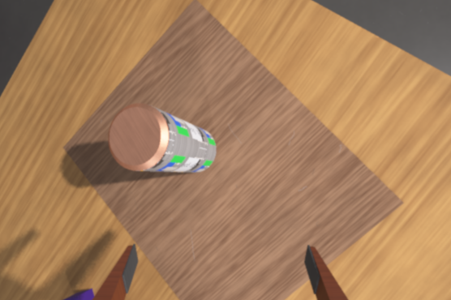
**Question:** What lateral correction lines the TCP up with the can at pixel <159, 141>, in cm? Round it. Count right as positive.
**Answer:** -5

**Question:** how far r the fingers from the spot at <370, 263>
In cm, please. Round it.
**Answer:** 24

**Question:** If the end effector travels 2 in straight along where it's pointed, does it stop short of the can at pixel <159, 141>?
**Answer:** yes

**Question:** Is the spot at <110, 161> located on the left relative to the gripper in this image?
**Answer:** yes

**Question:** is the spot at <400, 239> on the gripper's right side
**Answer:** yes

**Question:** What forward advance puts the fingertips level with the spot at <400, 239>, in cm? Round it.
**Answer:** 13

